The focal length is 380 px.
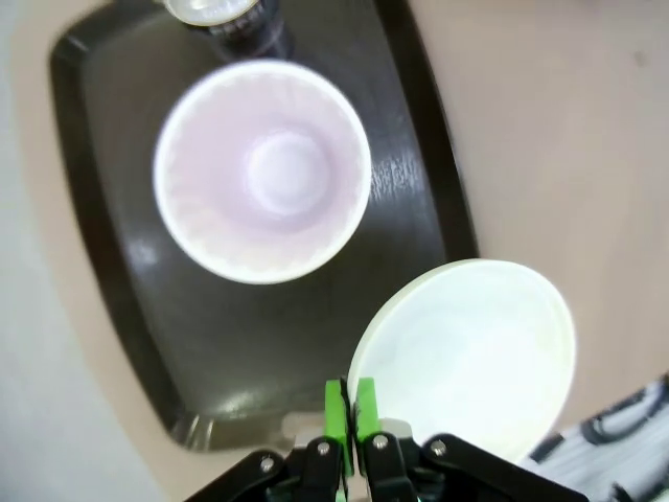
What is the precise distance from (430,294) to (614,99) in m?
0.30

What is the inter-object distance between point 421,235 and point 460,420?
0.15m

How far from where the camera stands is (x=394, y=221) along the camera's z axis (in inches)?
10.87

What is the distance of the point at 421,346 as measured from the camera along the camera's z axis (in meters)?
0.16

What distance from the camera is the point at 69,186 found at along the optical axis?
252 millimetres

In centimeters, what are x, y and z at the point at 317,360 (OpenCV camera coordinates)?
(-0.7, 8.1, 29.6)

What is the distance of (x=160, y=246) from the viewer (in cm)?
27.1

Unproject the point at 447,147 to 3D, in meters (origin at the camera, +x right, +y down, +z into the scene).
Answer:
(0.089, -0.082, 0.260)

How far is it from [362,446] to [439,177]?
215mm

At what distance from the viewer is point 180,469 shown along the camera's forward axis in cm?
31.0

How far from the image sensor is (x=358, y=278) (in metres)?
0.28

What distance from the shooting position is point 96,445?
303mm

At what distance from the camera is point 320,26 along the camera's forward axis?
242mm

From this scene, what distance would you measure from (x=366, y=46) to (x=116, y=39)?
0.20 meters

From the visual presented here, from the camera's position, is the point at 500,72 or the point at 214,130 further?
the point at 500,72

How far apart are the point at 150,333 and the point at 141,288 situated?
0.04 metres

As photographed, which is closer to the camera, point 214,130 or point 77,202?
point 214,130

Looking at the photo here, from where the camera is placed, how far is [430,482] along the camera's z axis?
8.6cm

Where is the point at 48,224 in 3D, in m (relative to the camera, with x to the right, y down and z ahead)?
(-0.233, -0.029, 0.258)

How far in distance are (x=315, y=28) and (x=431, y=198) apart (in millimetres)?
153
